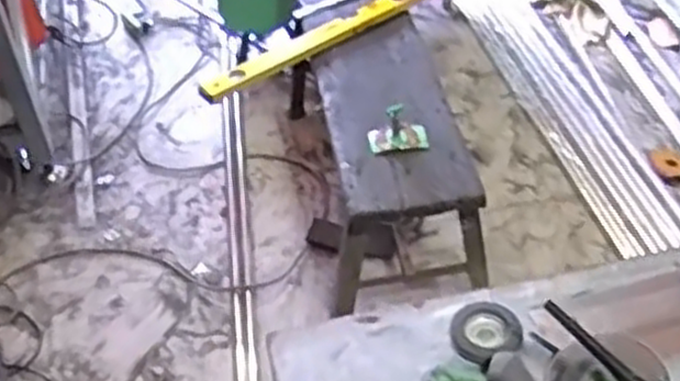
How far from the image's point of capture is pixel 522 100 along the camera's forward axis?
2.44 m

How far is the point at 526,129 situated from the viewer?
7.868 feet

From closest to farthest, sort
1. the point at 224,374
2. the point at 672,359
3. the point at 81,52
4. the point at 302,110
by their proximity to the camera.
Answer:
1. the point at 672,359
2. the point at 224,374
3. the point at 302,110
4. the point at 81,52

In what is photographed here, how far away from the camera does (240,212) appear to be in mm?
2193

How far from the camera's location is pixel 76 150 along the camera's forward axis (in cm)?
237.6

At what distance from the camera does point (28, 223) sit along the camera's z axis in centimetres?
218.6

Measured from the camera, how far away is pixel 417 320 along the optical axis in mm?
779

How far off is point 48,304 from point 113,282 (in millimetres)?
155

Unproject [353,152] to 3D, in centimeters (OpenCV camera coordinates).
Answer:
(2.6, -7.6, 168.3)

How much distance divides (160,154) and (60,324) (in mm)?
611

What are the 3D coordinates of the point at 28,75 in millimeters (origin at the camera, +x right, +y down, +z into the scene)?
(-799, -295, 2182)

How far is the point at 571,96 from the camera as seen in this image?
2468mm

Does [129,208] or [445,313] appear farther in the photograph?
[129,208]

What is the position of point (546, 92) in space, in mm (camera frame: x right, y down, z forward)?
(597, -283, 2464)

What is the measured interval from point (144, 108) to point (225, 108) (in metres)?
0.29

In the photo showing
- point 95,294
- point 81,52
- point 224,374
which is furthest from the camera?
point 81,52

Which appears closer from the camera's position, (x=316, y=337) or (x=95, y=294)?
(x=316, y=337)

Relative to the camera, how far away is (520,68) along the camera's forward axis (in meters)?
2.57

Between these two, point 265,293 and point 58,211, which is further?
point 58,211

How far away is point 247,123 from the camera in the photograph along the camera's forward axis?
96.90 inches

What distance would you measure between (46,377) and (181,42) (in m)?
1.34

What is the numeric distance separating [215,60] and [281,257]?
90.7 cm

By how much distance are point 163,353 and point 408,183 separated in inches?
27.05
